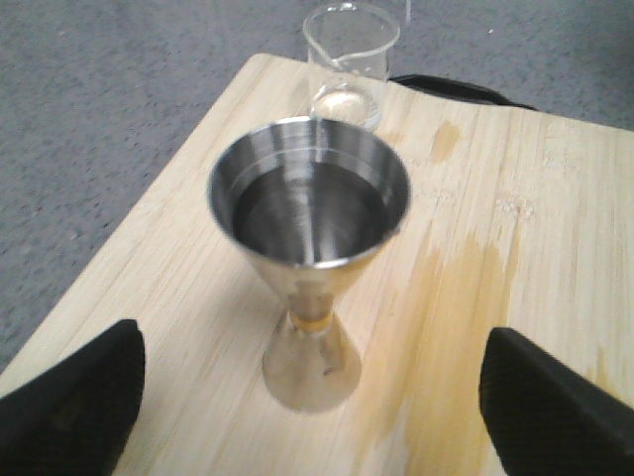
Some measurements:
From where this photo was taken, how far away is the surface at (411, 240), in centimeters?
~24.4 centimeters
From the camera's point of view, which is nearer: the surface at (537, 354) or the surface at (293, 31)?
the surface at (537, 354)
What's the distance from my viewpoint to the surface at (40, 334), in centimeters?
~21.0 centimeters
For this image, determine the depth of the surface at (597, 395). In centimeters, please.
~7.9 centimeters
depth from camera for the surface at (201, 129)
In centimeters, please.
~29.1 centimeters
Report the depth value at the surface at (578, 192). In centimeters, please.
~26.2 centimeters
What distance is there between the surface at (578, 192) and the surface at (293, 31), in centimeters?
~24.6 centimeters
